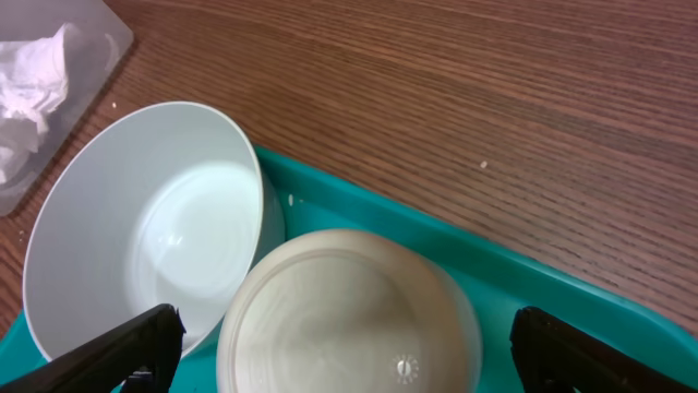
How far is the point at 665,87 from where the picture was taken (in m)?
0.157

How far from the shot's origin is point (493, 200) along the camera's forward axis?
0.530 feet

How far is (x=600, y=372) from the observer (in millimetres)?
63

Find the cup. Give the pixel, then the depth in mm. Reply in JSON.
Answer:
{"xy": [349, 306], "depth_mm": 75}

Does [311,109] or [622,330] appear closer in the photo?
[622,330]

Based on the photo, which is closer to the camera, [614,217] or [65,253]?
[614,217]

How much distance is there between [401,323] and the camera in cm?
7.1

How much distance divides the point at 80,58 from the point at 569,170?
1.019 feet

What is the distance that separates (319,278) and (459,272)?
3.65 inches

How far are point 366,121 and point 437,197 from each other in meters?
0.058

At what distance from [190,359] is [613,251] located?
7.72 inches

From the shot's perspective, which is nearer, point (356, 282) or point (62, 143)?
point (356, 282)

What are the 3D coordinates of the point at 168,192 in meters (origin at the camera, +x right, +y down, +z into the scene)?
(-0.102, -0.001, 0.202)

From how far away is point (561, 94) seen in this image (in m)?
0.169

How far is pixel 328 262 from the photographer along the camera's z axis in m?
0.079

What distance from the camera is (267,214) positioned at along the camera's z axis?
0.468ft

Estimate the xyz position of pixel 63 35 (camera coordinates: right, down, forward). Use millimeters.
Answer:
(-187, -106, 233)

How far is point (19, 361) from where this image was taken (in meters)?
0.193
